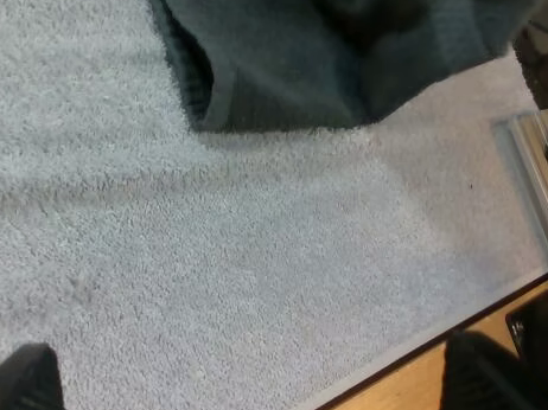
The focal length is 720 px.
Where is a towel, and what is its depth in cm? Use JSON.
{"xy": [297, 24], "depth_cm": 44.4}
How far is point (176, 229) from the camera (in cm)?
36.2
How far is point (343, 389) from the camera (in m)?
0.398
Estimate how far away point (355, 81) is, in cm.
46.7
